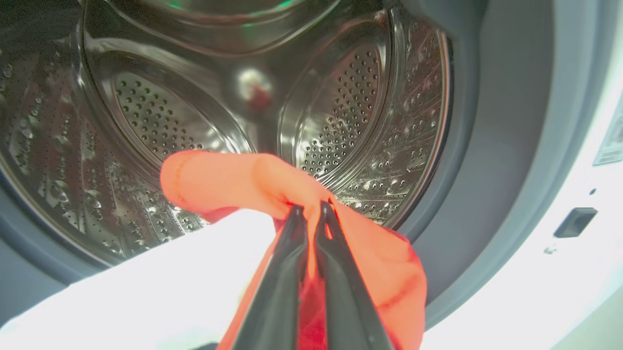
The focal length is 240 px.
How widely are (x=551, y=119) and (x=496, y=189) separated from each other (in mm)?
56

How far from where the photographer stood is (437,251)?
19.5 centimetres

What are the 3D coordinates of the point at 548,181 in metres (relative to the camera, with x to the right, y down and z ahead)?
(0.126, -0.003, 0.120)

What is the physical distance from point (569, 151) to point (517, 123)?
0.093 feet

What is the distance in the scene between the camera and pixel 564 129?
0.105 meters

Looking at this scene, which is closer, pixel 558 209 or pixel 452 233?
pixel 558 209

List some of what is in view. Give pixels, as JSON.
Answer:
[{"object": "steel drum", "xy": [146, 112]}]

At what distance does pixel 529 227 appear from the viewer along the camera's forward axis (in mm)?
134

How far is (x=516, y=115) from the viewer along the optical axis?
128 millimetres

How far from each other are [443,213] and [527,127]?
0.302 ft

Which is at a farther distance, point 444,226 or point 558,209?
point 444,226

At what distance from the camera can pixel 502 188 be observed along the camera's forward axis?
0.478 feet

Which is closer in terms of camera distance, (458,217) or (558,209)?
(558,209)

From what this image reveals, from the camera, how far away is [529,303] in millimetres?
154

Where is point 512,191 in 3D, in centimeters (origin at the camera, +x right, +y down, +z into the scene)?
(12.1, 0.4, 13.8)

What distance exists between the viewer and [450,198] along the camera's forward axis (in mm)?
191

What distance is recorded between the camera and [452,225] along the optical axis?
0.611ft

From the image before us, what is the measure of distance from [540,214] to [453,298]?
0.083 metres
